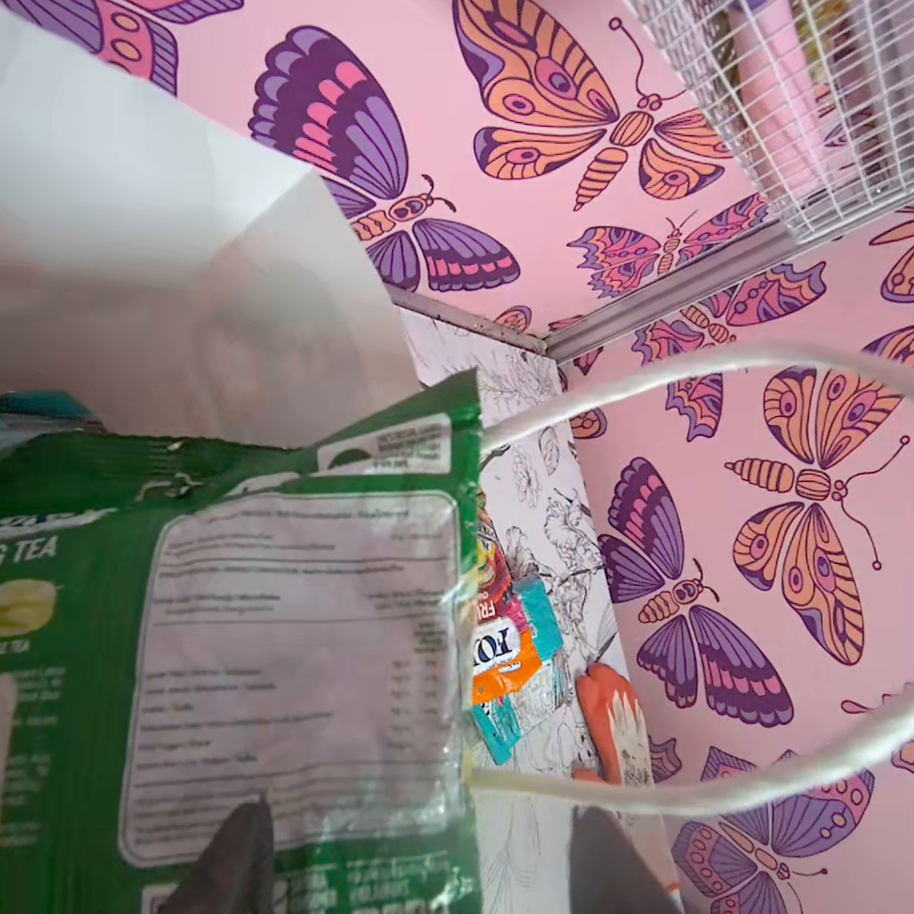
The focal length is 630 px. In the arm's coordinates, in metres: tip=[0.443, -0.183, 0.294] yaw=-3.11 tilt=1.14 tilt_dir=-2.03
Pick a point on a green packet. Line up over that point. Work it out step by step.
Green packet: pixel (237, 635)
Spot straight below the gripper: (385, 847)
Offset right in the image: about -0.018 m
Offset up in the image: about 0.031 m
Image right, in the arm's axes = (cos(yaw), sin(yaw)) = (cos(-3.11), sin(-3.11)) = (-1.000, -0.032)
Image up, in the arm's axes = (-sin(yaw), cos(yaw)) = (0.032, -1.000)
Move = offset right * image right + offset up * image up = -0.018 * (-1.000, -0.032) + 0.031 * (0.032, -1.000) = (0.019, -0.030) m
Target = tip + move = (0.443, -0.183) + (0.019, -0.030) = (0.462, -0.213) m
Distance to move = sqrt(0.019^2 + (-0.030)^2) = 0.036 m
Lined up to begin with (within 0.02 m)? 0.036 >= 0.02, so no
